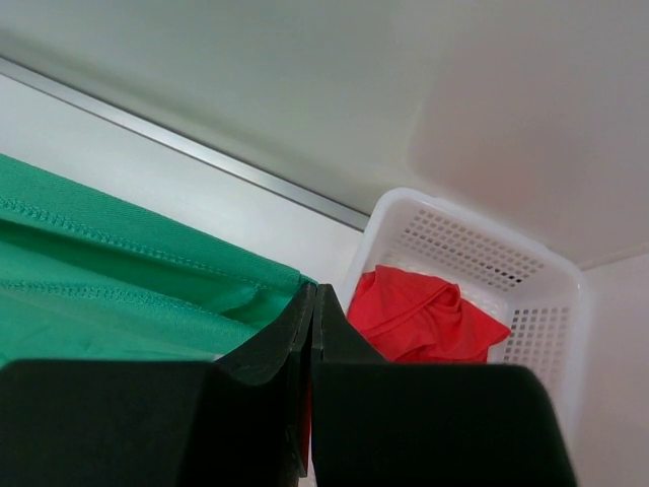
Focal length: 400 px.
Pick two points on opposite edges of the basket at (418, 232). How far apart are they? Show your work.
Actual size ≈ 27.3 cm
Opposite edges: (366, 229), (584, 362)
Size in the image = √((584 - 366)² + (362 - 229)²) = 255 px
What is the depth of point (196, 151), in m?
0.536
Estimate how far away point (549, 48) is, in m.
0.253
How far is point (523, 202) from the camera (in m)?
0.411
